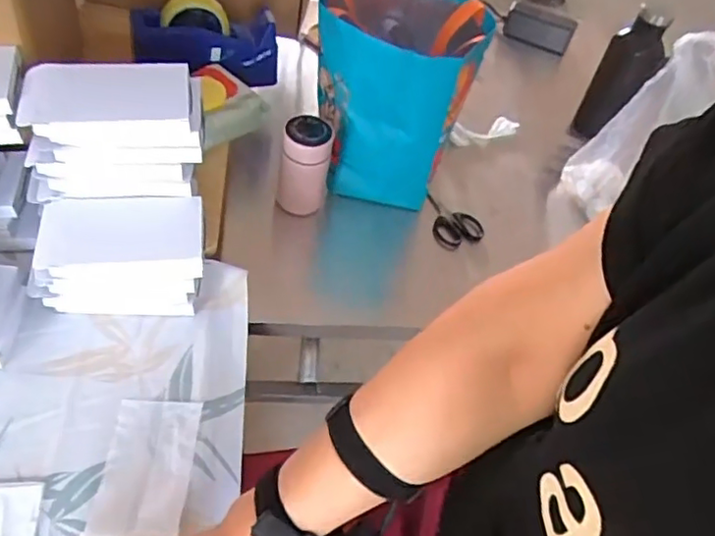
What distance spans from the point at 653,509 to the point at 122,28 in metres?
1.063

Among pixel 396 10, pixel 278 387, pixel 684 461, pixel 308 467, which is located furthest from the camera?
pixel 278 387

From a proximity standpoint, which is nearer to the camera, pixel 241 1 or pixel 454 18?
pixel 454 18

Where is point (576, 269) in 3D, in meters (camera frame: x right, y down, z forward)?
(0.116, 0.000, 0.338)

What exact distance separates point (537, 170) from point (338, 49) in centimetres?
44.0

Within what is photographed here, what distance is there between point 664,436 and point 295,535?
250mm

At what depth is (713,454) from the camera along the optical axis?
0.221m

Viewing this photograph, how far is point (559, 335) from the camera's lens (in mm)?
350

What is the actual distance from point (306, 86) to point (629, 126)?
1.809 feet

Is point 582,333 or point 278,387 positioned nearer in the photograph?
point 582,333

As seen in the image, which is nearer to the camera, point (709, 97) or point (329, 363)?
point (709, 97)

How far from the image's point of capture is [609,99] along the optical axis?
0.968 m

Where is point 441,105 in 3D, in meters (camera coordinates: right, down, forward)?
(0.099, -0.197, 0.737)

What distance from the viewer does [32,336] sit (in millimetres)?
608

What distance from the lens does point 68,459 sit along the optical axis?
1.767 ft

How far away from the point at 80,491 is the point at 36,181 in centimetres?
30.2

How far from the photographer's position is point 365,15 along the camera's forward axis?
32.70 inches

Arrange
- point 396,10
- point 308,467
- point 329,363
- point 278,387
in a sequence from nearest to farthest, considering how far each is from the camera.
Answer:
point 308,467 → point 396,10 → point 278,387 → point 329,363

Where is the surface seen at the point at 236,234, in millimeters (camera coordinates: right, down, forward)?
(-167, -47, 825)

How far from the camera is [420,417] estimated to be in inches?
15.18

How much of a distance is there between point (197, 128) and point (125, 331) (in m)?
0.226

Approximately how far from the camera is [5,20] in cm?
57.9

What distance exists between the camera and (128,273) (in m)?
0.586
